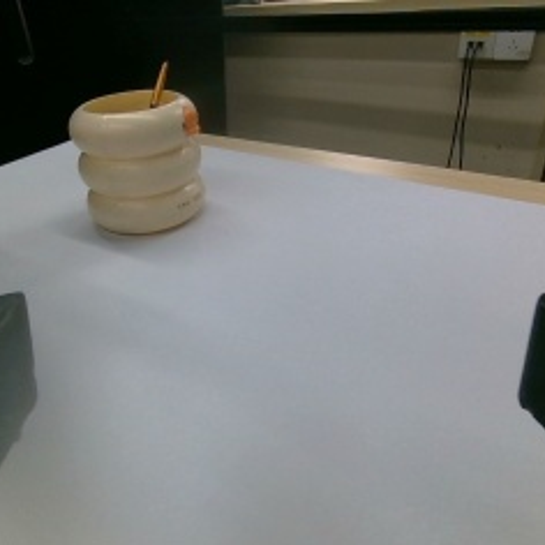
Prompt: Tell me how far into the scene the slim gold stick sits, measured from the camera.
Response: Estimated at 423 mm.

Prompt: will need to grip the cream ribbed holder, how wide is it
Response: About 96 mm.

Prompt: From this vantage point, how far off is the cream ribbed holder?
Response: Estimated at 367 mm.

